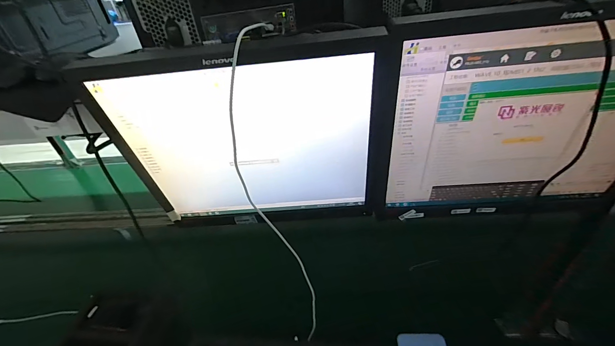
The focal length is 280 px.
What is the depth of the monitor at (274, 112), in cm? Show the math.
Edge pixels: (66, 74), (383, 43)
Actual span ~ 46.6 cm
Span in the image = sqrt((383 - 66)**2 + (74 - 43)**2) = 319 px
Depth = focal length * actual span / span in the image = 280 * 46.6 / 319 = 40.9 cm
